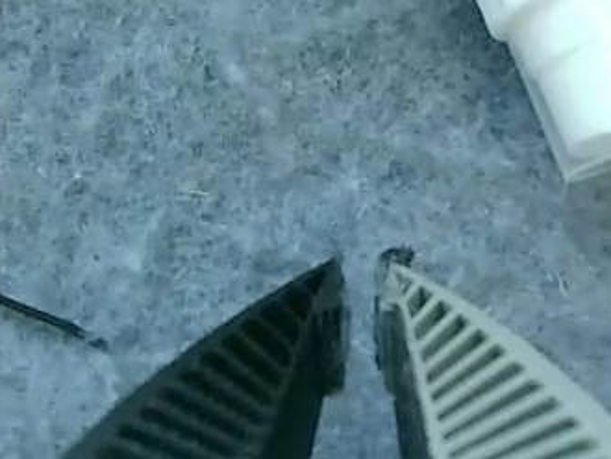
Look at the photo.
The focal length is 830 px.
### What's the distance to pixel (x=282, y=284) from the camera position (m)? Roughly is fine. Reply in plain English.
The depth of pixel (x=282, y=284) is 0.14 metres.

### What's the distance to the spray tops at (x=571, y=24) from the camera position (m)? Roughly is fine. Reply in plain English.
The depth of the spray tops at (x=571, y=24) is 0.11 metres.

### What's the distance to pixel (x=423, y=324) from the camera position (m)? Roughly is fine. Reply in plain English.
The depth of pixel (x=423, y=324) is 0.11 metres.

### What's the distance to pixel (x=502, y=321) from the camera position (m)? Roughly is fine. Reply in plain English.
The depth of pixel (x=502, y=321) is 0.12 metres.

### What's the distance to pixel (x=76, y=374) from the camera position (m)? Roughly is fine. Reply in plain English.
The depth of pixel (x=76, y=374) is 0.15 metres.

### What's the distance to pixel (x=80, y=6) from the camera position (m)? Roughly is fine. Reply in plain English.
The depth of pixel (x=80, y=6) is 0.15 metres.

